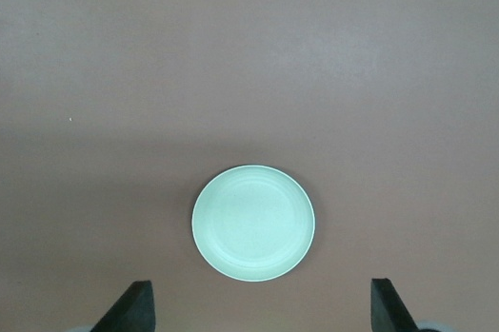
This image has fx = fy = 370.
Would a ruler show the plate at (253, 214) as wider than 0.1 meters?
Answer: Yes.
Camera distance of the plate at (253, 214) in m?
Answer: 0.686
